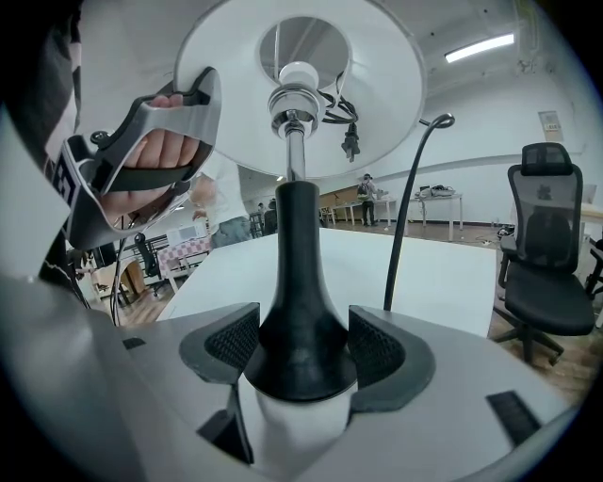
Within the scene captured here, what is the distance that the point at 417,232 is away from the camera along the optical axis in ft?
8.51

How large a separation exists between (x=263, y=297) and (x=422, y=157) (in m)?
4.46

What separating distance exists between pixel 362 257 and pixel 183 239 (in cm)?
241.8

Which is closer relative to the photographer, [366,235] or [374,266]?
[374,266]

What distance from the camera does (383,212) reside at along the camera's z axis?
4155mm

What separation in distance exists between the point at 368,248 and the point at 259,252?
381 mm

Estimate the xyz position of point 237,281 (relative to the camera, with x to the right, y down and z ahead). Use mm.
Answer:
(-154, 105, 309)

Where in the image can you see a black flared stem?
(298, 283)

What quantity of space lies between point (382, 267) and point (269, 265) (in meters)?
0.28

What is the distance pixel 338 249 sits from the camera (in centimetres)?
39.8

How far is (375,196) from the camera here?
4103 millimetres

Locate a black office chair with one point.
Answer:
(546, 253)

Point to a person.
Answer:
[366,194]

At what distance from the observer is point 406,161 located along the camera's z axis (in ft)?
10.13

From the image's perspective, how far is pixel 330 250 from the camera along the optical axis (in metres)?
0.40

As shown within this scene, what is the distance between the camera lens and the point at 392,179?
3668 millimetres

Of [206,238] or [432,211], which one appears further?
[432,211]

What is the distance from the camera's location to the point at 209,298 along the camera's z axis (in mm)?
239

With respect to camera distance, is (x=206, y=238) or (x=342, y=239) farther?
(x=206, y=238)

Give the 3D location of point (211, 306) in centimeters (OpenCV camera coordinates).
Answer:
(-16.5, 12.6, 21.4)
